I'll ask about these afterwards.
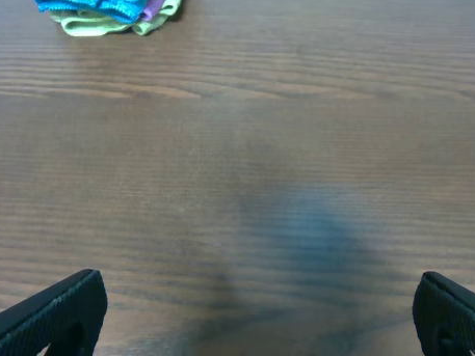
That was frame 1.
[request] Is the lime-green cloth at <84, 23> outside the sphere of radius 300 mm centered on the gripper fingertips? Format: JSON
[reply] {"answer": true}
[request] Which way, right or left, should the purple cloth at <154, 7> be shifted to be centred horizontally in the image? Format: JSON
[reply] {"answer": "right"}
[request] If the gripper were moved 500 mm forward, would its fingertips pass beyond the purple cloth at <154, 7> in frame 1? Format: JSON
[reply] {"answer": true}
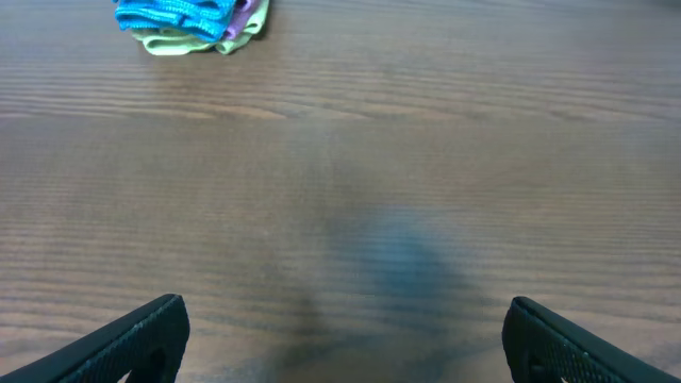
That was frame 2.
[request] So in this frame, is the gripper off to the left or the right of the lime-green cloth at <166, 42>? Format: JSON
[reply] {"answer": "right"}
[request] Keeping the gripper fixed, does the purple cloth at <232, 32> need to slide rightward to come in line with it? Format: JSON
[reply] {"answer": true}
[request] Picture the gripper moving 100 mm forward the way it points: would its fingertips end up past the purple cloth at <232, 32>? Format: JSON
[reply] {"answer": false}
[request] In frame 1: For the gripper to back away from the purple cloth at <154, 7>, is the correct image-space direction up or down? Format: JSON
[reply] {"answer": "down"}
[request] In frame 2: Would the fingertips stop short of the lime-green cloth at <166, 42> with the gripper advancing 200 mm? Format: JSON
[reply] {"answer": true}
